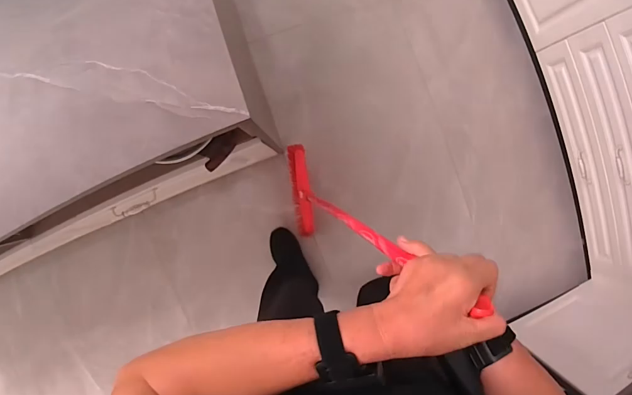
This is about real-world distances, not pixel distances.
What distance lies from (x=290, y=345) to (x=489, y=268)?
0.196m

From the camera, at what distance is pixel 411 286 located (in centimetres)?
33.5

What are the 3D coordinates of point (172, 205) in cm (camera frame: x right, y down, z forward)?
(-55.3, 3.0, 142.3)

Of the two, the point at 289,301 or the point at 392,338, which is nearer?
the point at 392,338

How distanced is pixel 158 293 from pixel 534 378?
1355 millimetres

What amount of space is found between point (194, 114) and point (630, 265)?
4.928 ft

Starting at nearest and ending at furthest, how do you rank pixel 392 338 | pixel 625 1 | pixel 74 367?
pixel 392 338
pixel 625 1
pixel 74 367

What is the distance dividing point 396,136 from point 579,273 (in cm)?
107.2

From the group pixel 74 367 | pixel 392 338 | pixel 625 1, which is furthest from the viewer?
pixel 74 367

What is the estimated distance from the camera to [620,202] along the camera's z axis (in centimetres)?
108.7

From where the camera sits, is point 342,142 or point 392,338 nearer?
point 392,338

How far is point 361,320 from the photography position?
0.322 m

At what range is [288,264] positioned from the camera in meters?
1.367

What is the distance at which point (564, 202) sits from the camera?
144.4 centimetres

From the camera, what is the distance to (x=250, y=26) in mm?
1395

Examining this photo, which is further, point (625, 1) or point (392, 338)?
point (625, 1)

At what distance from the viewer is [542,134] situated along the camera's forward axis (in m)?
1.434

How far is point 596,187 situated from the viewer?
1206 mm

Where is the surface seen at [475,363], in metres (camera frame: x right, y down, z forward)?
(0.190, 0.201, 0.408)

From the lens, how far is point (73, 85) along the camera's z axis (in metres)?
0.497

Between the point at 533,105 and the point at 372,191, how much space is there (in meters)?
0.811

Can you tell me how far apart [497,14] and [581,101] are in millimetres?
545

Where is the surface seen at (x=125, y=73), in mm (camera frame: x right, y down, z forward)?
(-282, -181, 499)
